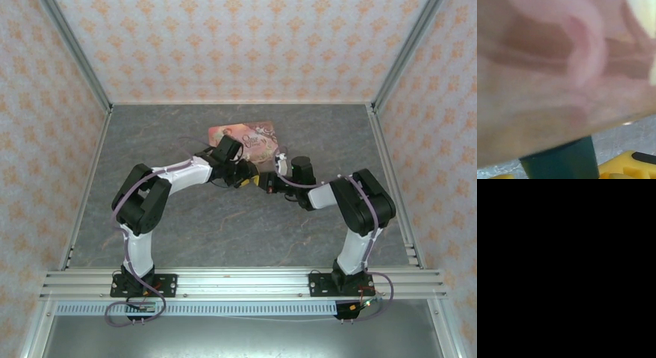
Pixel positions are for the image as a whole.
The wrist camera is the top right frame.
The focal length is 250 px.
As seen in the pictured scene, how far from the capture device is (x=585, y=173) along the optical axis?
0.08m

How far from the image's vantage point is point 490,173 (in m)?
0.13

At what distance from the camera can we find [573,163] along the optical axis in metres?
0.08

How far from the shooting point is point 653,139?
263 mm

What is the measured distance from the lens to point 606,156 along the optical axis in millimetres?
209

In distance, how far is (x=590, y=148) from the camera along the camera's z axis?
0.08 m

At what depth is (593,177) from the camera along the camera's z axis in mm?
88

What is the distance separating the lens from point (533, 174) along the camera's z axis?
80 mm
